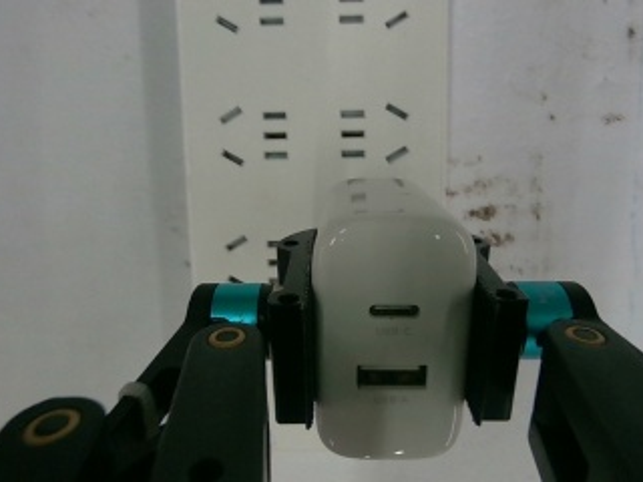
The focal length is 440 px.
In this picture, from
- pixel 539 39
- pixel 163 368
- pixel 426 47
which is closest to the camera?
pixel 163 368

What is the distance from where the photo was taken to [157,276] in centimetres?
17.9

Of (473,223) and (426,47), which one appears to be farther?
(473,223)

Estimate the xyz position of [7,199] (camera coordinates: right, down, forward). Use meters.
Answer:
(-0.126, -0.017, 0.178)

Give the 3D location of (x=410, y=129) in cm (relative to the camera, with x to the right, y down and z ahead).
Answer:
(2.9, -3.6, 13.9)

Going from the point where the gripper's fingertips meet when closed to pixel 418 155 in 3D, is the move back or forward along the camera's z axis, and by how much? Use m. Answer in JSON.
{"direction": "forward", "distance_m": 0.028}

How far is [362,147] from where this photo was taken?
14.1 cm

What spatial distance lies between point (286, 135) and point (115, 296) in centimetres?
10.0

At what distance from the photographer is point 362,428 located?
8.7 cm

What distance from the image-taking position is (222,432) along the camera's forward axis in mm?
51

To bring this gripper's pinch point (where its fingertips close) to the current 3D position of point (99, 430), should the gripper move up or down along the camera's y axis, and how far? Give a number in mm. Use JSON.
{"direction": "down", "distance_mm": 17}

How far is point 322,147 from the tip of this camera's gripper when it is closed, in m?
0.048

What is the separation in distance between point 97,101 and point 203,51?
0.059 meters

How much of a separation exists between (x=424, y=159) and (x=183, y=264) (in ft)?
0.337

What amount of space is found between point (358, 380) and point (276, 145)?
0.278ft

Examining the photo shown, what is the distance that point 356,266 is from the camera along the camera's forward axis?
0.079 metres

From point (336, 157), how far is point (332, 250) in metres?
0.069

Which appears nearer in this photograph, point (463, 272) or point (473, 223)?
point (463, 272)

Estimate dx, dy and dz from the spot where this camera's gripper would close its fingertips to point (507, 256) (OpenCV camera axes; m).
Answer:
(0.062, 0.000, 0.059)

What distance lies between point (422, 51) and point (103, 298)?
0.154 m

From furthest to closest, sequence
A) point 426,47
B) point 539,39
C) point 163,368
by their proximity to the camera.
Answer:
point 539,39, point 426,47, point 163,368

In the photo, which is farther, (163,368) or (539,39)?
(539,39)

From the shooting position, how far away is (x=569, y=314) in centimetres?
8.1

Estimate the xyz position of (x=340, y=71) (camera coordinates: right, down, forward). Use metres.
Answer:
(0.006, -0.054, 0.138)

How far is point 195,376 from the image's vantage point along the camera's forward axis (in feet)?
0.201

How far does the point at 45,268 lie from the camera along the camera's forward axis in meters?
0.181

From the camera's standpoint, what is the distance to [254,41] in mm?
138
